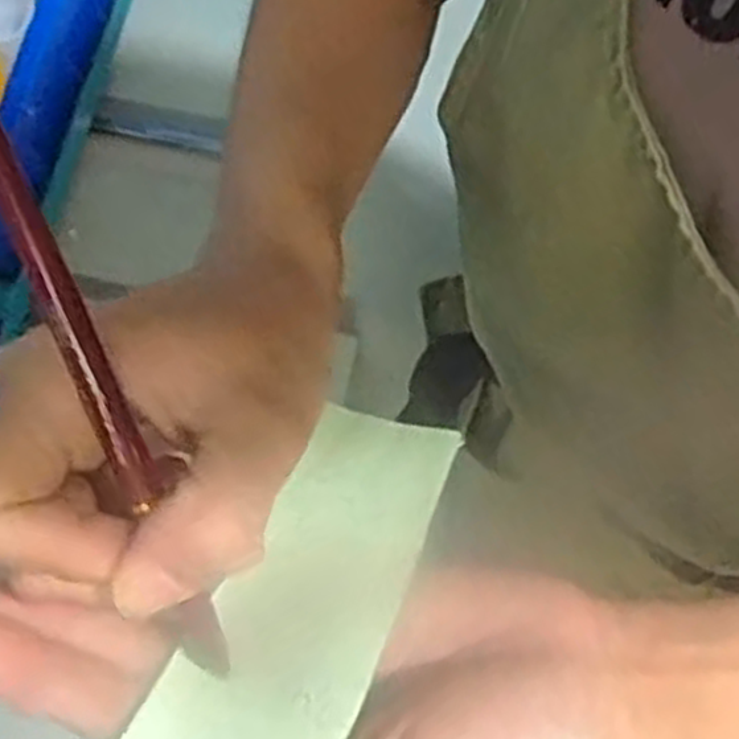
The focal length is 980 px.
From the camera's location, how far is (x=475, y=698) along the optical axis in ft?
0.735

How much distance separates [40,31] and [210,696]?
0.602m

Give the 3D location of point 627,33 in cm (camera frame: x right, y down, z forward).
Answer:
(6.5, -8.4, 24.1)

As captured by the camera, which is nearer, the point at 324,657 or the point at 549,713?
the point at 549,713

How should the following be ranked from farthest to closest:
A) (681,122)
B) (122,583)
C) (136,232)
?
(136,232), (681,122), (122,583)

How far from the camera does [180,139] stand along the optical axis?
821 mm

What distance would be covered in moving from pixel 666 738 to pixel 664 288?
0.116 metres

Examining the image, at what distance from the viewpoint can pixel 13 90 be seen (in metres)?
0.705

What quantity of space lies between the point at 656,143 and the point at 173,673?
0.592 ft

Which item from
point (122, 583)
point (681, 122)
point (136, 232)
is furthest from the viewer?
point (136, 232)

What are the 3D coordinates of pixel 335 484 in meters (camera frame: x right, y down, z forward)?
(-0.010, 0.033, 0.280)

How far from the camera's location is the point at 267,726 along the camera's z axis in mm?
239

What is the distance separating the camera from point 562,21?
0.257 meters

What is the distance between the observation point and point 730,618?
273mm

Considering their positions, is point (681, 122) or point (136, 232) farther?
point (136, 232)

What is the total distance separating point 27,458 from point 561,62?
0.171 meters

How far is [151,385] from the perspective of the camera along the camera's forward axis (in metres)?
0.222

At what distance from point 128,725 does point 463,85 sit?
22.4cm

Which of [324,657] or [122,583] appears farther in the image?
[324,657]

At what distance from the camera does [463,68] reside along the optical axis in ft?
1.073

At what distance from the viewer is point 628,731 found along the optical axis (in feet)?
0.764

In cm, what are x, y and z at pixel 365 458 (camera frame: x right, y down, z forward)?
(-0.1, 2.6, 28.4)

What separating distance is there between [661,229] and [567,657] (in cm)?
11.3
